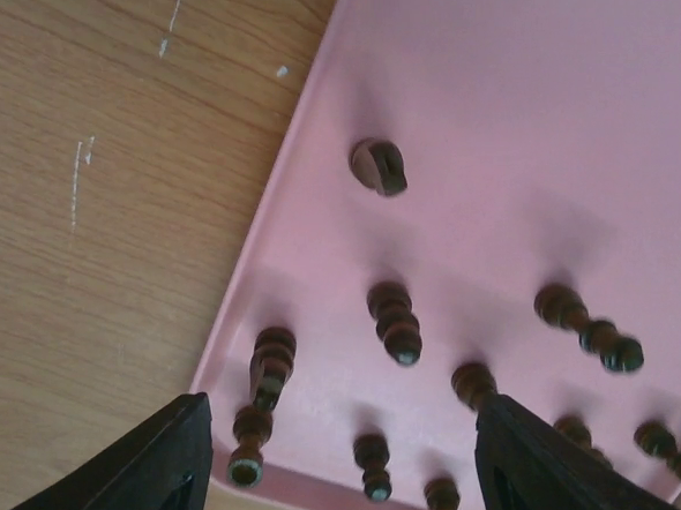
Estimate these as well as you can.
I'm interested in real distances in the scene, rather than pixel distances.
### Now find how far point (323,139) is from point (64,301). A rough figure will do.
It's about 118 millimeters.

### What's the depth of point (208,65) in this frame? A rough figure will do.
154 millimeters, roughly.

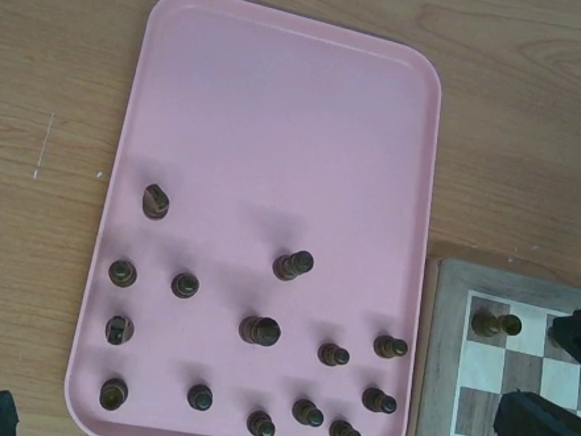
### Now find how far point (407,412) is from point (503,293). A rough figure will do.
It's about 106 millimeters.

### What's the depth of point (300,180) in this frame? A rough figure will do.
368 millimeters, roughly.

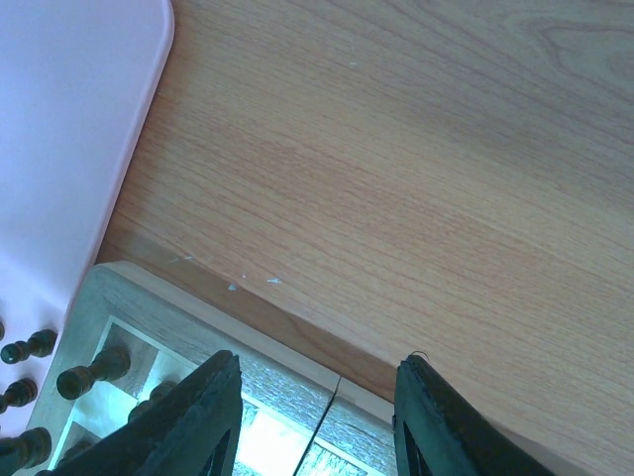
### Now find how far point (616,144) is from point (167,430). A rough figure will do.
It's about 211 millimeters.

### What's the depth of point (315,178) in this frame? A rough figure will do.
203 millimeters, roughly.

